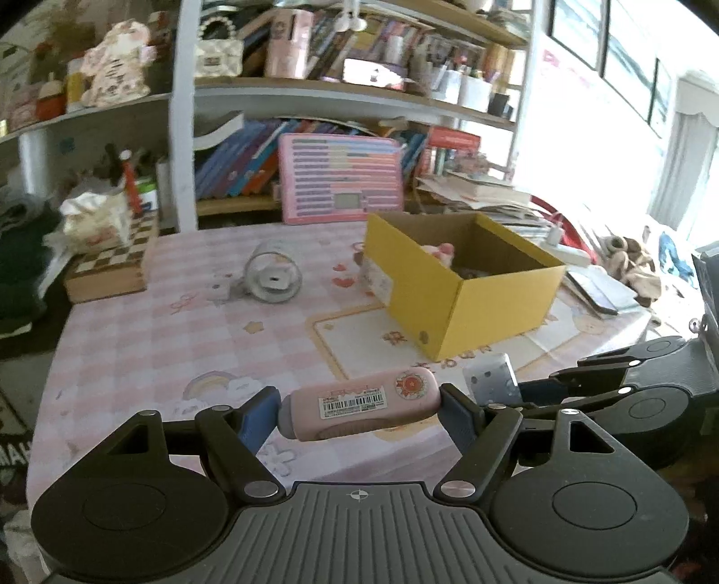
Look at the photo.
viewer distance to the spot at pixel (501, 454):
7.1 centimetres
the spot at pixel (90, 245) z-depth:
42.1 centimetres
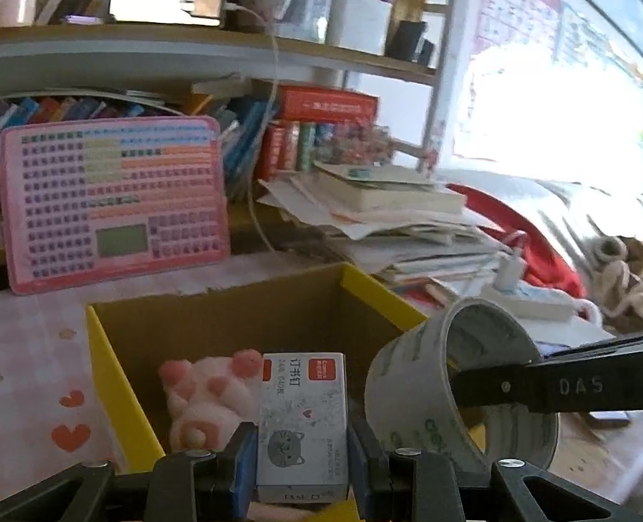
viewer distance to the spot at pixel (292, 324):
42.8 centimetres
the spot at pixel (508, 184) z-depth:
138.4 centimetres
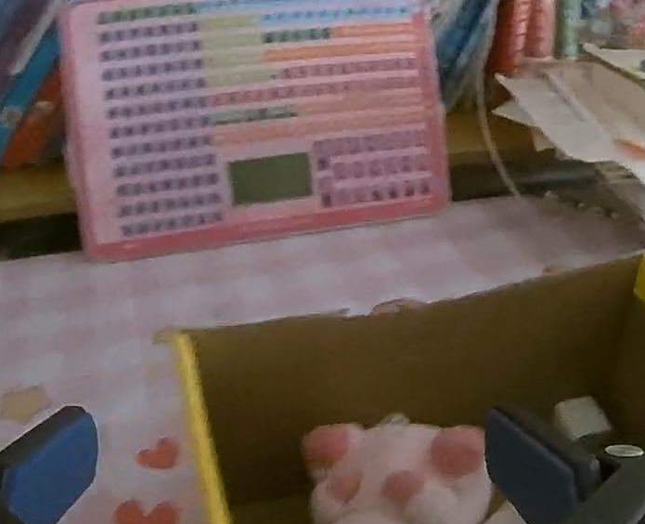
viewer distance to the spot at pixel (119, 427):
39.1 centimetres
the spot at pixel (294, 231) z-depth:
58.0 centimetres
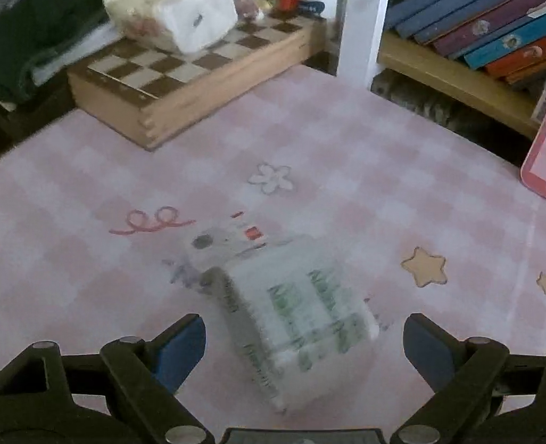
viewer distance to the spot at pixel (125, 99):
32.1 centimetres
the spot at pixel (5, 43) z-depth:
38.7 centimetres
